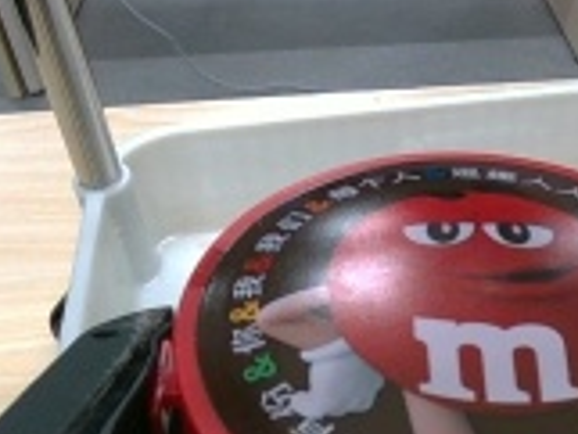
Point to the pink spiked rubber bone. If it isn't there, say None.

None

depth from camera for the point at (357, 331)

7.5 cm

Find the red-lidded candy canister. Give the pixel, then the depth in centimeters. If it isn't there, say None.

(486, 392), 6.8 cm

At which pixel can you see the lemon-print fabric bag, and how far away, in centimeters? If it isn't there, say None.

None

